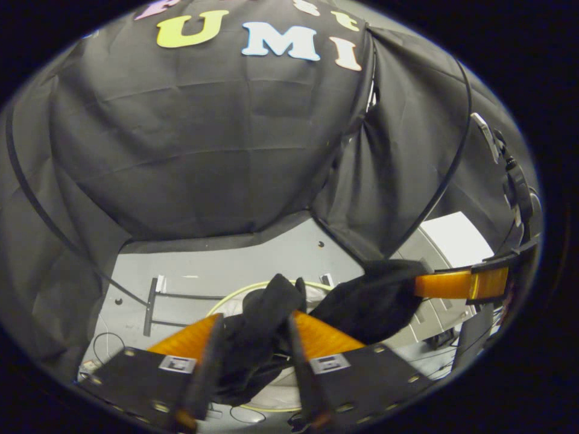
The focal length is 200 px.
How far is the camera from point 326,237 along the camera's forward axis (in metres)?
1.077

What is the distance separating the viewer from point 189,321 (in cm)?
60.3

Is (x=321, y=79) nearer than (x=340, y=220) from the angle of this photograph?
Yes

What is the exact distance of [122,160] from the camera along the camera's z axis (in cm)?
48.7

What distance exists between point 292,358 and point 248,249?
89.1 centimetres

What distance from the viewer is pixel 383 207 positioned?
41.78 inches

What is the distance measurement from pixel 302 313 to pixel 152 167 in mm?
730

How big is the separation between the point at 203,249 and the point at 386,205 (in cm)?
106.4

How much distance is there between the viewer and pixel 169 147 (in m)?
0.538

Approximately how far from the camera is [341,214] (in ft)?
3.562

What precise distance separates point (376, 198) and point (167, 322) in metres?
1.280

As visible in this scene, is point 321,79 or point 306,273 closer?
point 321,79

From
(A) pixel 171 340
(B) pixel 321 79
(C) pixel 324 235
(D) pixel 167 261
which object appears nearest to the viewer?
(A) pixel 171 340

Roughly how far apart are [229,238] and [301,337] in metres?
0.926

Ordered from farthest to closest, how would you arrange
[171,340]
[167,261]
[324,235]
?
[324,235] → [167,261] → [171,340]

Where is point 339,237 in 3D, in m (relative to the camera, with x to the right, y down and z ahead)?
(0.284, 0.127, 1.059)

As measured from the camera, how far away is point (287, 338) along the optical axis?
0.323 feet

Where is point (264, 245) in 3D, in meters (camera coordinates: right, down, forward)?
(-0.125, 0.166, 0.964)

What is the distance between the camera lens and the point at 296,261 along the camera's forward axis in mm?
922

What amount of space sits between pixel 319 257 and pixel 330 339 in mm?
896

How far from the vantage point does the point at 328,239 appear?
3.491 feet

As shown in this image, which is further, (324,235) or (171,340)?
(324,235)

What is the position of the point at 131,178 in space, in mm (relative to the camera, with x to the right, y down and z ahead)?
(-602, -177, 548)
